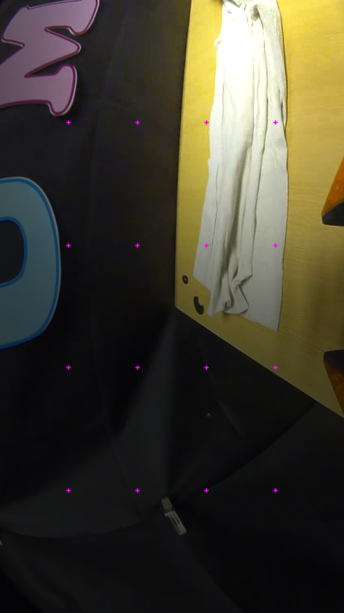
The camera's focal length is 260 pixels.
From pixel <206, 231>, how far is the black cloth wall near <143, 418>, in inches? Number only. 18.9
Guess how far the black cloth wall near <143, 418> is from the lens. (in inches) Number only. 24.1
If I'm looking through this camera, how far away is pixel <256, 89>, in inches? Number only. 11.9
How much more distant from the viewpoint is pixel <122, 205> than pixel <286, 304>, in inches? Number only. 4.6
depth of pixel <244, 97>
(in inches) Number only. 12.8
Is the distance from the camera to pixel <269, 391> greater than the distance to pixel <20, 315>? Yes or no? Yes
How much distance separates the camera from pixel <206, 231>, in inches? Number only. 20.1
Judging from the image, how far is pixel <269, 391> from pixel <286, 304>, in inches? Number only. 18.2
